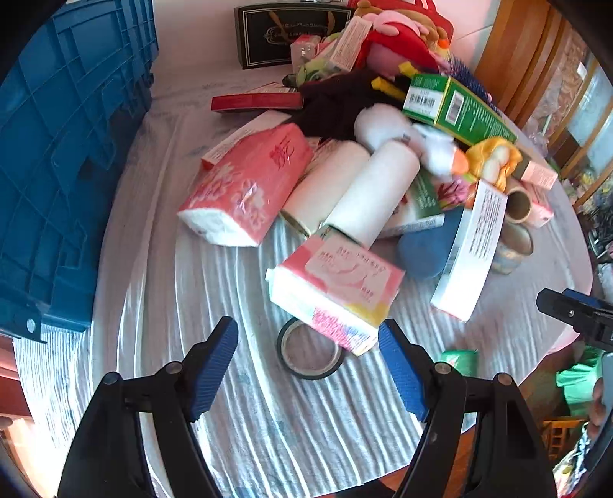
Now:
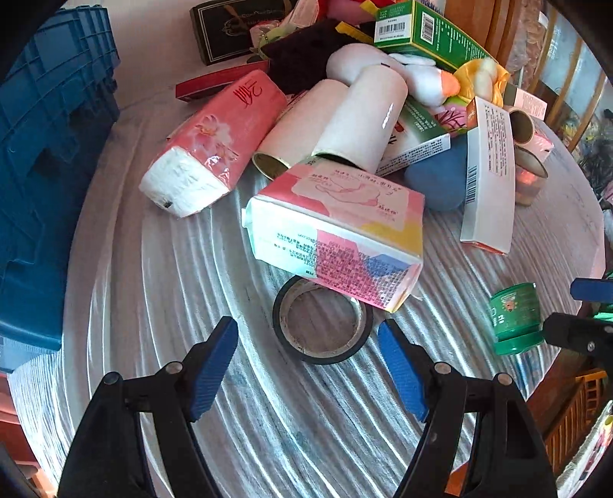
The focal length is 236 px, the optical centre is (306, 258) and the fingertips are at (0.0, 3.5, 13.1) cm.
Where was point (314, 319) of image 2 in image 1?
[304, 346]
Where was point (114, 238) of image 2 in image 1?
[149, 249]
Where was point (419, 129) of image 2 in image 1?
[420, 205]
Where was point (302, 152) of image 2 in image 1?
[319, 216]
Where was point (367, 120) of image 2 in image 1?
[375, 199]
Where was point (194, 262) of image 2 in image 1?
[219, 285]
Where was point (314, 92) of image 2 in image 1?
[339, 157]
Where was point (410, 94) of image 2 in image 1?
[422, 167]
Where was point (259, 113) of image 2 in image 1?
[289, 173]
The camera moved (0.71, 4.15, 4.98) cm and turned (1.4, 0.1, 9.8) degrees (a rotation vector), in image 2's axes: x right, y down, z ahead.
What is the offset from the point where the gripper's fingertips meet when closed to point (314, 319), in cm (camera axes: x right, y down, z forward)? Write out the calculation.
In image 1: (304, 346)
Lens distortion: too large to triangulate
Estimated depth ≈ 13.8 cm
Right of the camera = (x − centre x) × depth / focal length = (314 − 306) × 13.8 / 236 = 0.5 cm
Down from the camera = (y − centre y) × depth / focal length = (319 − 258) × 13.8 / 236 = 3.6 cm
From the fingertips = (right, down, depth) − fingertips = (0.5, 3.6, 13.8) − (0.0, 3.5, 13.1) = (0.5, 0.1, 0.7) cm
Would the fingertips close on that exact spot? maybe
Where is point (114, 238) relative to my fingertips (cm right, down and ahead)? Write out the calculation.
In image 1: (149, 249)
Lens distortion: too large to triangulate
Estimated depth ≈ 17.0 cm
Right of the camera ≈ -18.3 cm
Down from the camera ≈ -1.9 cm
From the fingertips = (right, down, depth) − fingertips = (-18.3, -1.9, 17.0) − (0.0, 3.5, 13.1) = (-18.3, -5.4, 3.9) cm
Would the fingertips close on that exact spot? no
